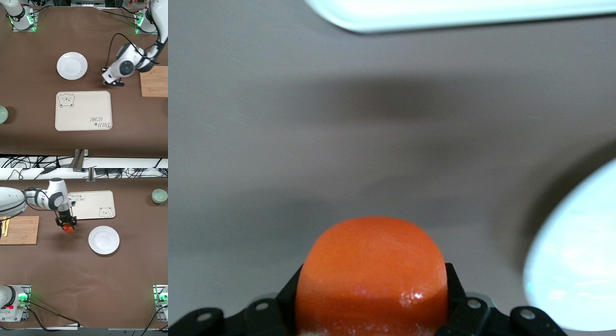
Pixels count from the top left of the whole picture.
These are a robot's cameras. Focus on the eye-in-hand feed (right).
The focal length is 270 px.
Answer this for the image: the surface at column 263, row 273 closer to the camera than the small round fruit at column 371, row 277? nope
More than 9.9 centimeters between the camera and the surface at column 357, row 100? yep
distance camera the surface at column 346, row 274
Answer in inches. 4.5
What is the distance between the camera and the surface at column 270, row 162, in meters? 0.207
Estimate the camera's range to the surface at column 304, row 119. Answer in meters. 0.196
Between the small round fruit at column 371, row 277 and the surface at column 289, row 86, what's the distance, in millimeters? 140
